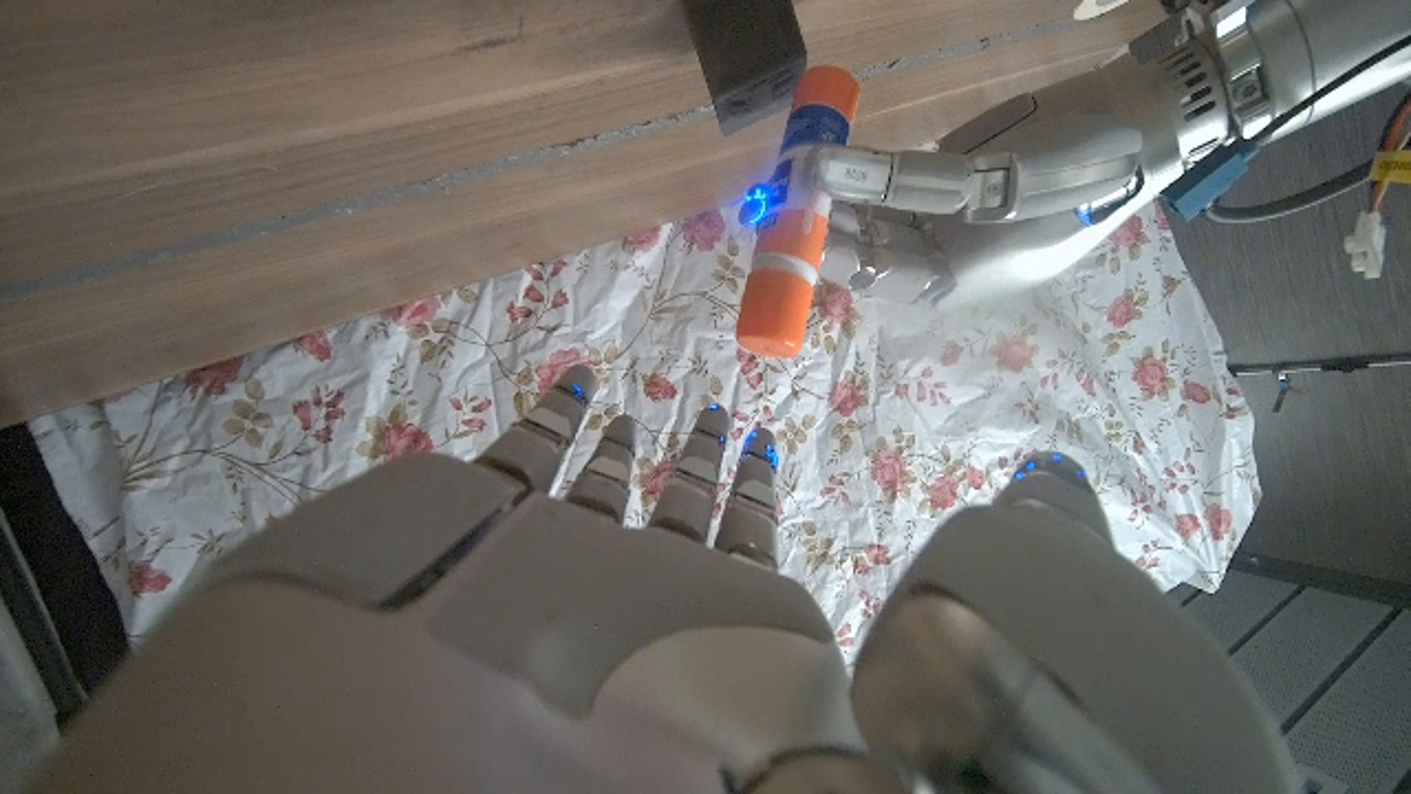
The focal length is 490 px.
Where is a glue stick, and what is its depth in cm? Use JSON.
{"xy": [825, 122], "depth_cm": 16.4}
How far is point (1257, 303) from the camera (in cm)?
147.7
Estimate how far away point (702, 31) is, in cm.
26.4
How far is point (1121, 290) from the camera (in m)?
0.844
